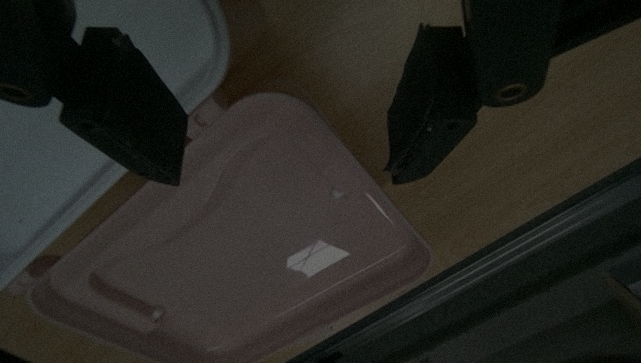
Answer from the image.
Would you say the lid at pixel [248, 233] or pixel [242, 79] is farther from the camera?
pixel [242, 79]
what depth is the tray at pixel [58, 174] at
17 cm
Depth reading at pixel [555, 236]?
105 cm
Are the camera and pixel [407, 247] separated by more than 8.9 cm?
yes
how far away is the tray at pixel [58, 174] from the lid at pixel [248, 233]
11 cm
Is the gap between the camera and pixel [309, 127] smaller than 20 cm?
yes
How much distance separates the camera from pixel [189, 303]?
24 cm
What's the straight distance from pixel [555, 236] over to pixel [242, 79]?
117 cm
